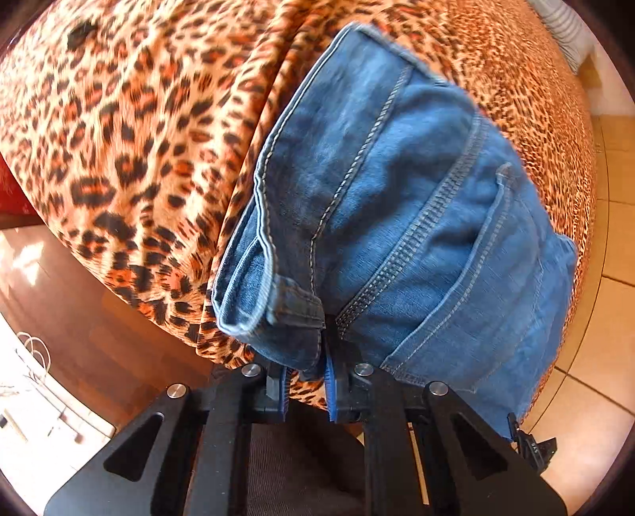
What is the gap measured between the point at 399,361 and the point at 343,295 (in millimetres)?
55

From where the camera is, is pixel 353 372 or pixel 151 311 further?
pixel 151 311

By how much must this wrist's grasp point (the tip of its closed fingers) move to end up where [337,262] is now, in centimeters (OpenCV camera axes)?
(1.4, -3.4, -1.9)

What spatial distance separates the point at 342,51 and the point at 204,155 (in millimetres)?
90

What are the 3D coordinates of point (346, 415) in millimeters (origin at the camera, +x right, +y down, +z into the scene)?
(12, 45, 61)

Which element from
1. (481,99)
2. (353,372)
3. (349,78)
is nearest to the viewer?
(353,372)

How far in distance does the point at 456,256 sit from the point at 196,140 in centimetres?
14.6

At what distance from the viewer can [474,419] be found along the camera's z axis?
46 millimetres

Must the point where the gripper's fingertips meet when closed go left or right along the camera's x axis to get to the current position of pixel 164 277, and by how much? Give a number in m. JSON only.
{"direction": "left", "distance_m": 0.074}

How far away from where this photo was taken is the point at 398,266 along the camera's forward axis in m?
0.11

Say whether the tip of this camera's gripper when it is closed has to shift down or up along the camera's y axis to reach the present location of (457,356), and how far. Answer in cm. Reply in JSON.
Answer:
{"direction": "down", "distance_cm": 2.6}

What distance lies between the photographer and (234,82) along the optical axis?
9.9cm

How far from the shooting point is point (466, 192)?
0.11 metres

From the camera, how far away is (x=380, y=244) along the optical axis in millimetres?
107

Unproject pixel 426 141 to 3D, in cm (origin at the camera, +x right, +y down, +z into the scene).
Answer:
(5.8, -5.8, 9.9)

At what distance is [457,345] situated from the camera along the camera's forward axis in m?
0.12

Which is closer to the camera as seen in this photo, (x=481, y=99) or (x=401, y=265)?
(x=401, y=265)

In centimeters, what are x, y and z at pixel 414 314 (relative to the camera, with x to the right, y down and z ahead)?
(5.6, 2.7, 11.5)

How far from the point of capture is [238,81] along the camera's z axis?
0.326 feet

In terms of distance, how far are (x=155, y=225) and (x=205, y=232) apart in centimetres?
2.8

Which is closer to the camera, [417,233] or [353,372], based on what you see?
[353,372]

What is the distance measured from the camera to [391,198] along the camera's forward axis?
106 millimetres

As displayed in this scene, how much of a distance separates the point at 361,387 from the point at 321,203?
0.08 meters

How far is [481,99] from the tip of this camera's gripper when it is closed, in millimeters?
239

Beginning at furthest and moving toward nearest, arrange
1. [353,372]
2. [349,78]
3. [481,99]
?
[481,99] > [349,78] > [353,372]

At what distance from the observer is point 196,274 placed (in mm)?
116

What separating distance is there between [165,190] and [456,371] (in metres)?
0.20
